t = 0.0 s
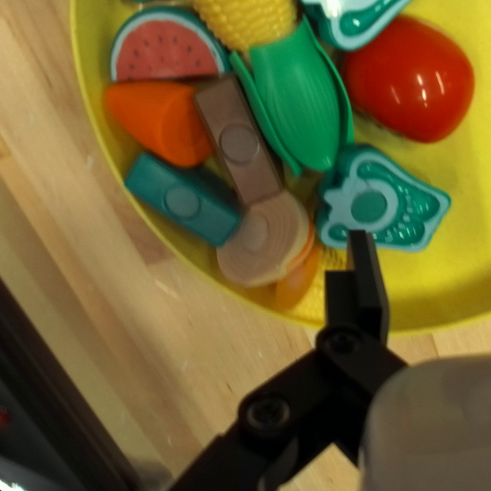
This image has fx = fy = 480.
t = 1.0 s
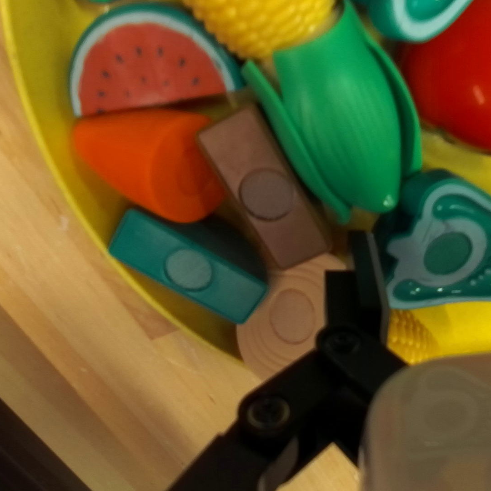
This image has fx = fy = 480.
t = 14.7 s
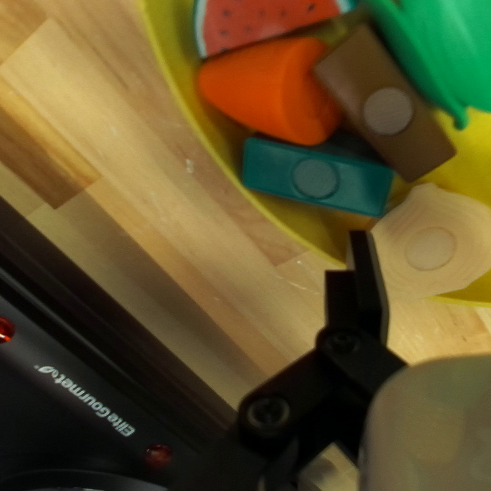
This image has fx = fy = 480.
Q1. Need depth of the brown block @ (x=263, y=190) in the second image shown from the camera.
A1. 14.4 centimeters

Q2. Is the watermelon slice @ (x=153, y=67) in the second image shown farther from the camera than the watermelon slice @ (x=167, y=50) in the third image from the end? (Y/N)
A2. N

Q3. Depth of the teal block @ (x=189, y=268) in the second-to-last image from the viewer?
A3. 15.7 centimeters

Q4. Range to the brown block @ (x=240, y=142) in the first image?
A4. 20.3 centimeters

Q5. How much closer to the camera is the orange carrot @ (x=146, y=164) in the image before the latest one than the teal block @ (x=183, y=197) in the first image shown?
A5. 7.9 centimeters

